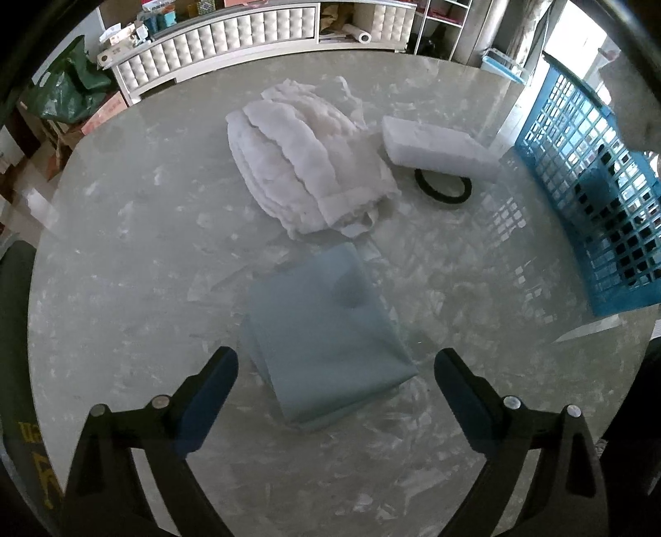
[INFO] the spot at pixel x=396, y=215 depth: 16.1 centimeters
[INFO] the spot at pixel x=289, y=446 z distance from camera: 11.1 centimeters
[INFO] closer to viewer the spot at pixel x=483, y=140 vs the folded pale-blue cloth @ x=326, y=335: The folded pale-blue cloth @ x=326, y=335
[INFO] the spot at pixel x=196, y=367 distance from viewpoint: 12.1 centimeters
